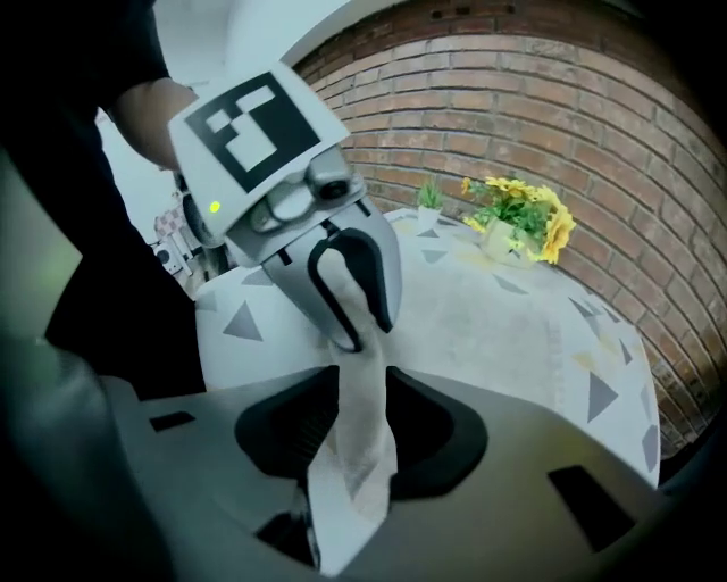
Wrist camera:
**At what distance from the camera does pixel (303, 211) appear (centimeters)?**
10.7 centimeters

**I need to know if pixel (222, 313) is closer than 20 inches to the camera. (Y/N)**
Y

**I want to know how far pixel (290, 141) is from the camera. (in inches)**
3.1 inches

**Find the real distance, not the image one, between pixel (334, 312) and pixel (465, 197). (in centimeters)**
47.2 centimeters

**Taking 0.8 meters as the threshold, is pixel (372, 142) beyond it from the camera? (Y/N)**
N

